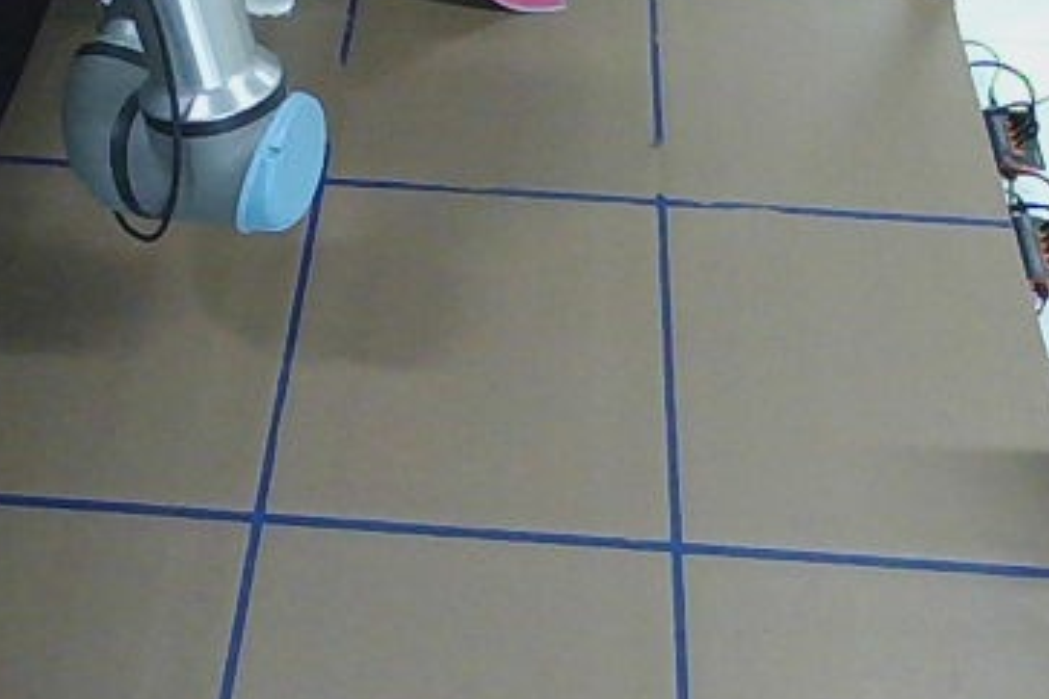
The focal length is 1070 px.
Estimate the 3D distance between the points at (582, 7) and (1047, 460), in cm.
76.0
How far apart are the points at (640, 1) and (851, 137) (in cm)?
32.6
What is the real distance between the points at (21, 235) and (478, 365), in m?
0.539
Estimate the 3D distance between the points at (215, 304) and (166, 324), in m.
0.055
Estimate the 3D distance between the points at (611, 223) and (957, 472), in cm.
43.3
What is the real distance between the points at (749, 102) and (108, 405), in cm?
82.6
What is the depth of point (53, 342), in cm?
112.8
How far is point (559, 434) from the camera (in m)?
1.069
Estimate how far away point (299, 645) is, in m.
0.956
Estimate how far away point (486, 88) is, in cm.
133.6
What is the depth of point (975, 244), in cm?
120.0
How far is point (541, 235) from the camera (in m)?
1.204
